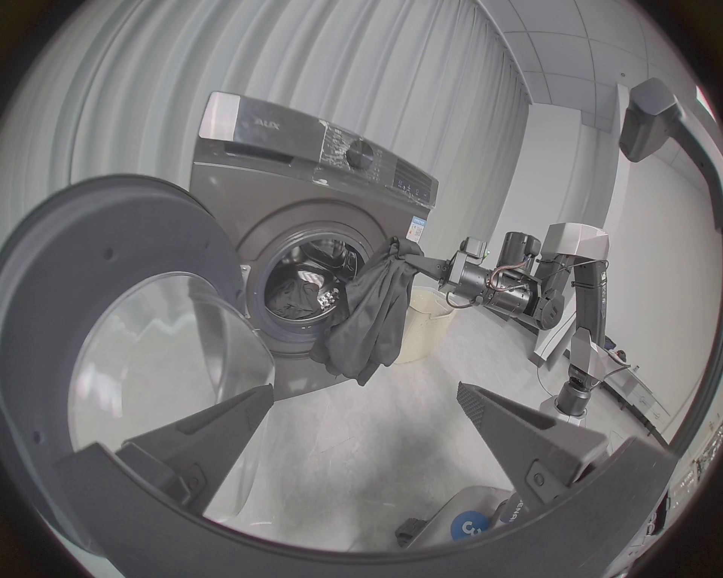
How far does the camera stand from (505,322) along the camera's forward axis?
2156 mm

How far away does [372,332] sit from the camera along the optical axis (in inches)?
13.13

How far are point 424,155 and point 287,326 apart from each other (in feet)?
4.18

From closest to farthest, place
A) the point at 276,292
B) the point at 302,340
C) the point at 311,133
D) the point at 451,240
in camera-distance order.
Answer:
the point at 311,133 < the point at 302,340 < the point at 276,292 < the point at 451,240

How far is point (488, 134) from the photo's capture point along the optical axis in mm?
1270

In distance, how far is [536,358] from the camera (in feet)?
4.57

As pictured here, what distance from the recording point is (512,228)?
1.97 metres

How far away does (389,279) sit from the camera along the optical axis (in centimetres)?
31.1

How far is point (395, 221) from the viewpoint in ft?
1.69

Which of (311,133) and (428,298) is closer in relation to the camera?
(311,133)

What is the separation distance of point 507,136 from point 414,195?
2.16m

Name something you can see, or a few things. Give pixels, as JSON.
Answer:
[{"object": "open door", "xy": [113, 301]}]

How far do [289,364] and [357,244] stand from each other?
1.370 feet

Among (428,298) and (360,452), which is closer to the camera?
(360,452)

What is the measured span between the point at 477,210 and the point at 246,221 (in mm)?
2066

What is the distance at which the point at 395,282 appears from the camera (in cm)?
31.3

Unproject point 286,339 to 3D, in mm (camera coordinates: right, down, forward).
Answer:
(-210, 145, 517)

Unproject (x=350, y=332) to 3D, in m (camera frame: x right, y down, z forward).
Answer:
(-0.018, 0.074, 0.321)
